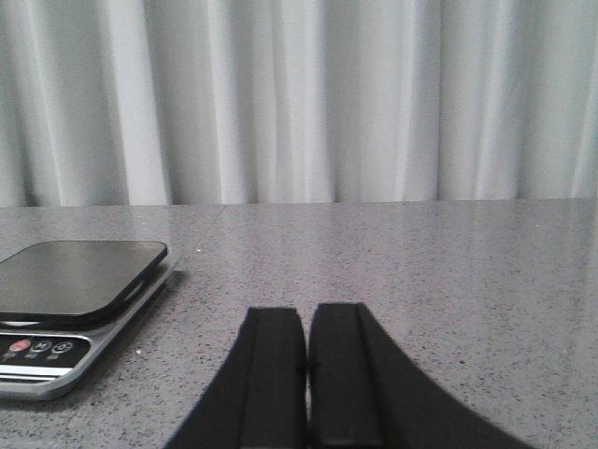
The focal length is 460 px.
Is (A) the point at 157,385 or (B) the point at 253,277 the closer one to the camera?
(A) the point at 157,385

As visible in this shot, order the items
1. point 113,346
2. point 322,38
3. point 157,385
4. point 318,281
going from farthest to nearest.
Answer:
point 322,38, point 318,281, point 113,346, point 157,385

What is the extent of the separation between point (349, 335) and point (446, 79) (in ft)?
2.173

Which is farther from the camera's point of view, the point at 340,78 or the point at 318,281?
the point at 340,78

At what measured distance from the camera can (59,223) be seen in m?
0.658

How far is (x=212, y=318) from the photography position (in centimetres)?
38.5

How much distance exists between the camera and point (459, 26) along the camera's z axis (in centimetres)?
65.7

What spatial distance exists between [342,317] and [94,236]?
56.8 centimetres

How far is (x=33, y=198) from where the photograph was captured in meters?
0.782

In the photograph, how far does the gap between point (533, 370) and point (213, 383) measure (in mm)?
303

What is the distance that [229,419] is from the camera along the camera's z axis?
0.228 feet

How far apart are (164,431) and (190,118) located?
56.5cm

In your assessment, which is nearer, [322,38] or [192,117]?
[322,38]

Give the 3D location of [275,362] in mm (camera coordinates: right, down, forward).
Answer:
(-4, 27, 85)

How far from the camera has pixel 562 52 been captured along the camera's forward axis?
2.152ft

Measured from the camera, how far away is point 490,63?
2.154 feet

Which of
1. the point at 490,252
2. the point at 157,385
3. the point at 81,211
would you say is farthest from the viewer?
the point at 81,211

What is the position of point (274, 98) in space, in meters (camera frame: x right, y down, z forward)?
(-0.034, -0.180, 0.720)

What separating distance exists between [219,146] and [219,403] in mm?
682

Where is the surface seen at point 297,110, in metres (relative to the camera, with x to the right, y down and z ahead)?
(0.002, -0.158, 0.708)

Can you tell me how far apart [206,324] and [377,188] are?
1.420ft

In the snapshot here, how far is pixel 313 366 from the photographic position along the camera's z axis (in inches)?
3.46

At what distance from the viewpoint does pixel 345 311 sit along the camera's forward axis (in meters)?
0.105
